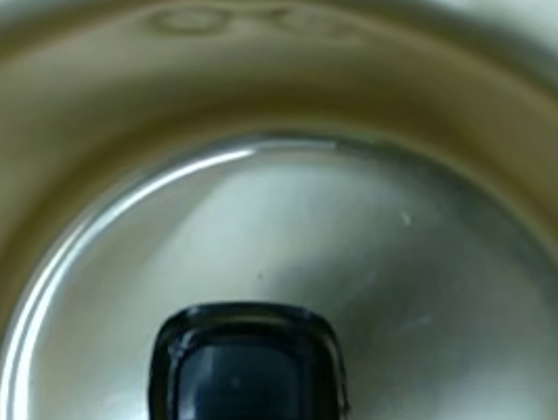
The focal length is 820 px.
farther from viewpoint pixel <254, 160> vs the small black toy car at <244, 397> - pixel <254, 160>
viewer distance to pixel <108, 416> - 161 mm
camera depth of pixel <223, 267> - 154 mm
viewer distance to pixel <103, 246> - 158 mm
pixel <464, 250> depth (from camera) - 145 mm
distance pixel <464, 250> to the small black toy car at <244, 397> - 53 mm
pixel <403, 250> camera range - 147 mm
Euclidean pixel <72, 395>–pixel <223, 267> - 40 mm
